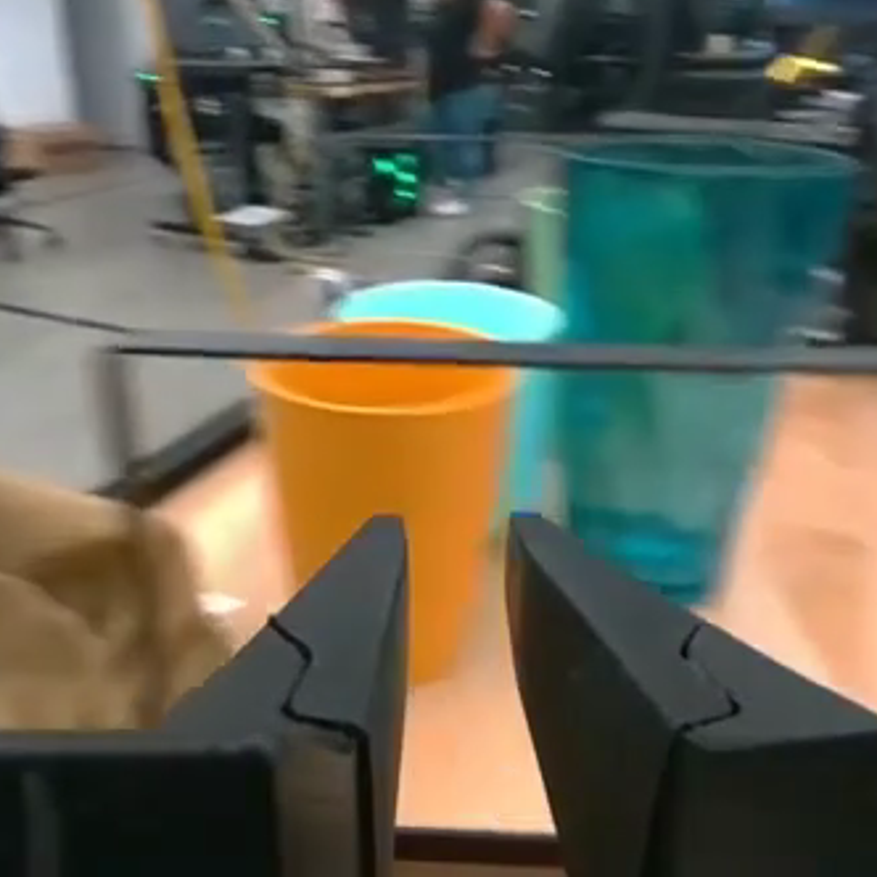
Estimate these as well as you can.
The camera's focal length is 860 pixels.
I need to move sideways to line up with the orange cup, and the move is 8 millimeters to the left.
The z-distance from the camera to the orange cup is 228 millimeters.
